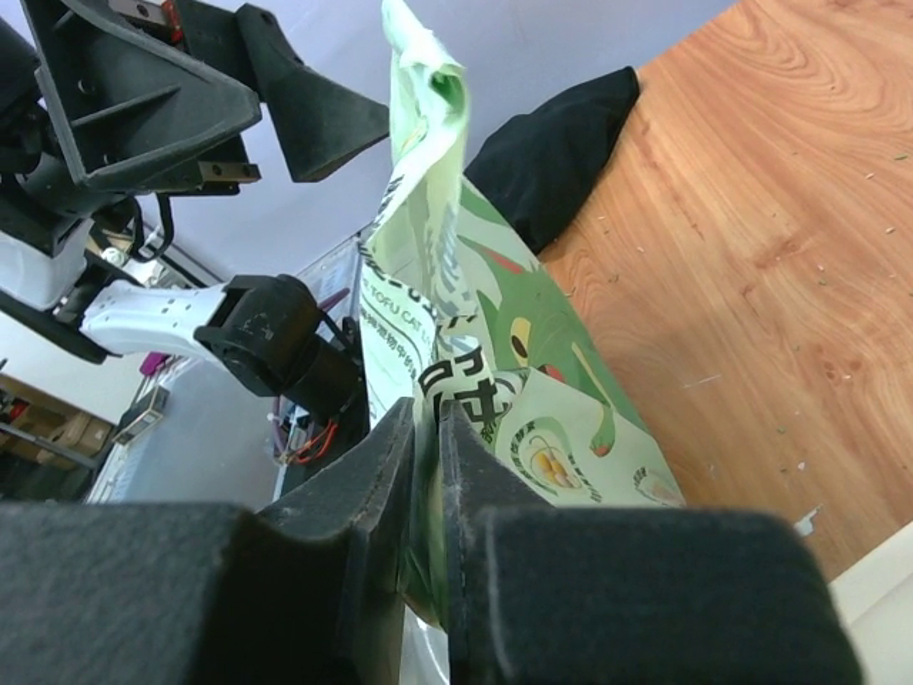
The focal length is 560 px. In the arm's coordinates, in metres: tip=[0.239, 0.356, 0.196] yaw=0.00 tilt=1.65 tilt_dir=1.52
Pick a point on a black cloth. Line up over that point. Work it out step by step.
Black cloth: at (537, 170)
Going straight down, the gripper lands at: (428, 411)
Gap right in the picture: about 0.003 m
Gap up in the picture: about 0.341 m
Picture right, in the arm's axes = (cos(yaw), sin(yaw)) = (cos(0.00), sin(0.00)) = (1.000, 0.000)
Picture up, in the arm's axes = (-sin(yaw), cos(yaw)) = (0.000, 1.000)
Move = gap right * picture right + gap up * picture up = 0.003 * (1.000, 0.000) + 0.341 * (0.000, 1.000) = (0.003, 0.341) m
Target = tip + move = (0.239, 0.356) + (0.003, 0.341) = (0.242, 0.697) m
Distance to move = sqrt(0.003^2 + 0.341^2) = 0.341 m
Already lined up (within 0.02 m)? 0.341 >= 0.02, so no
